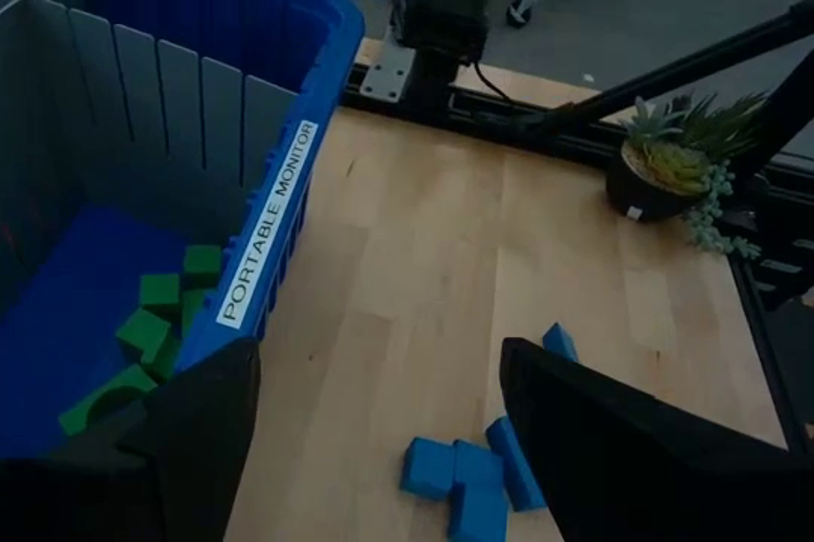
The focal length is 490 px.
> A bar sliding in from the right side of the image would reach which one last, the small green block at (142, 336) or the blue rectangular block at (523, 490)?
The small green block
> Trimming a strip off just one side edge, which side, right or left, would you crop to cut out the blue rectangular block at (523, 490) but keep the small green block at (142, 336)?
Right
